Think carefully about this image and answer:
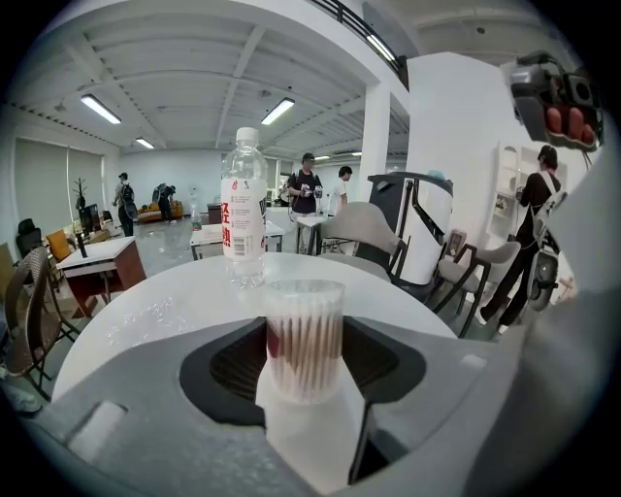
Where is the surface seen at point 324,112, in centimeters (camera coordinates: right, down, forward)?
(39.9, -293.9, 253.5)

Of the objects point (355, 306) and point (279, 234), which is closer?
point (355, 306)

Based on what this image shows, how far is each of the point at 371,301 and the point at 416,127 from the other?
10.028 feet

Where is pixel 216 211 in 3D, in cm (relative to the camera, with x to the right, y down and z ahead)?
(-184.1, -72.6, 271.3)

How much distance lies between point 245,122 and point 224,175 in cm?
456.8

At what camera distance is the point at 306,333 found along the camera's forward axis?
0.273 feet

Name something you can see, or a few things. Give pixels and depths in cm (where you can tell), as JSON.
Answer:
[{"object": "water bottle", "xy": [242, 209]}, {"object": "cotton swab container", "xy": [305, 340], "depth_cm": 8.3}]

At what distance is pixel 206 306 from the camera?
0.166m

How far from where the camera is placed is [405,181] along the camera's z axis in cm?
95.3

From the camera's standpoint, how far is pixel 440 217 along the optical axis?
0.842 metres

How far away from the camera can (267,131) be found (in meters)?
3.729

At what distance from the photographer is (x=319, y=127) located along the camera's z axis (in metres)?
3.349

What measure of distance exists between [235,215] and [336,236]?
0.874 m

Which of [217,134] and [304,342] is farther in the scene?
[217,134]

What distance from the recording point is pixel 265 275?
260 millimetres

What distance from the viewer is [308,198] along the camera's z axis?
2059 millimetres

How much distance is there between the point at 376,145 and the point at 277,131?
11.949ft

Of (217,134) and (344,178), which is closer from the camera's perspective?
(344,178)
